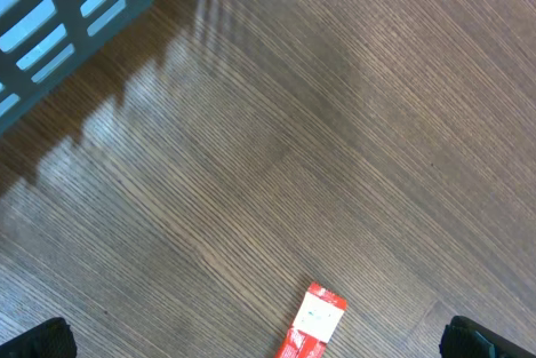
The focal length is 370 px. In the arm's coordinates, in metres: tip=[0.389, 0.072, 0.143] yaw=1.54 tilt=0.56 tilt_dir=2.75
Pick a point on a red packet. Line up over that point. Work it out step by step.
Red packet: at (321, 310)
Going straight down, the gripper lands at: (206, 271)
Offset right in the image ≈ 0.078 m
Offset up in the image ≈ -0.028 m
Image right, in the arm's axes = (cos(yaw), sin(yaw)) = (cos(1.54), sin(1.54)) = (0.031, 1.000)
Image up, in the arm's axes = (-sin(yaw), cos(yaw)) = (-1.000, 0.031)
Move = offset right × image right + offset up × image up = 0.078 × (0.031, 1.000) + (-0.028) × (-1.000, 0.031) = (0.030, 0.077) m
New position = tip + move = (0.389, 0.072) + (0.030, 0.077) = (0.419, 0.149) m
Distance to move = √(0.030² + 0.077²) = 0.083 m
Lined up before moving (within 0.02 m)? 0.083 ≥ 0.02, so no
